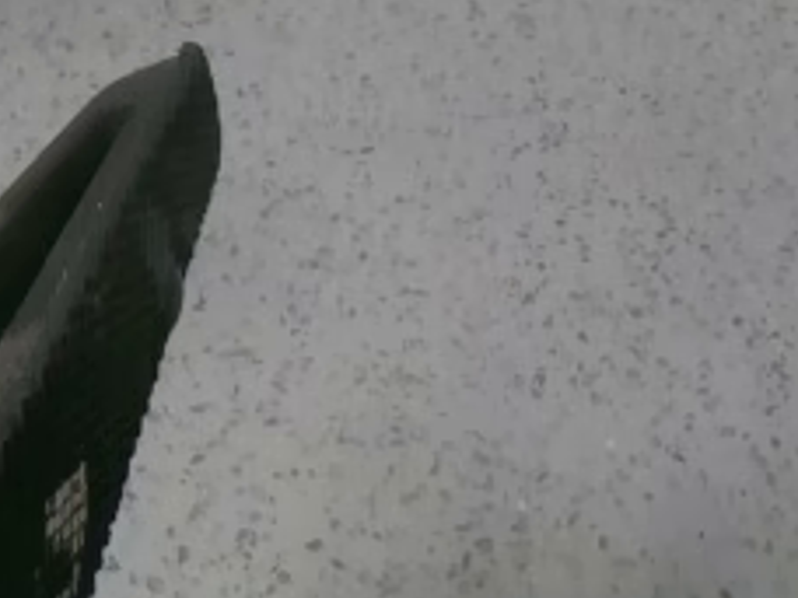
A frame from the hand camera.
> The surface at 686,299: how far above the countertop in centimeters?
Roughly 0.0 cm.
